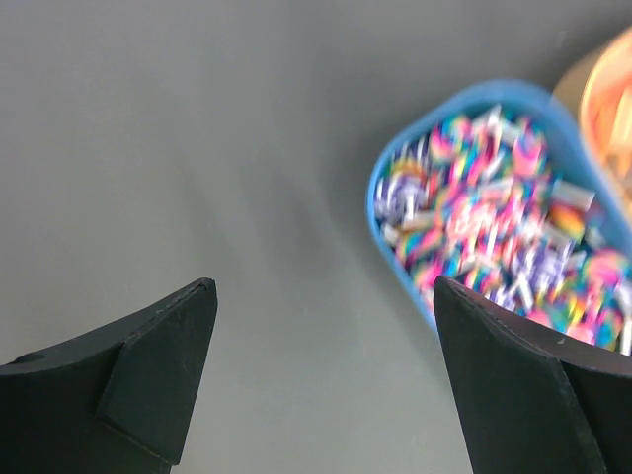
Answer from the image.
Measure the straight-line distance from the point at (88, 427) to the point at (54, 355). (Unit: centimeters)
1.6

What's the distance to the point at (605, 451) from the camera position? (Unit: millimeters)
61

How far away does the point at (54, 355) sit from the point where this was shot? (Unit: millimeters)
76

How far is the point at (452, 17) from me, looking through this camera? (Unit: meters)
0.209

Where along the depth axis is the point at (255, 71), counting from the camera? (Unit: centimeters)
21.6

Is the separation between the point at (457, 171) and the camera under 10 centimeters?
Nope

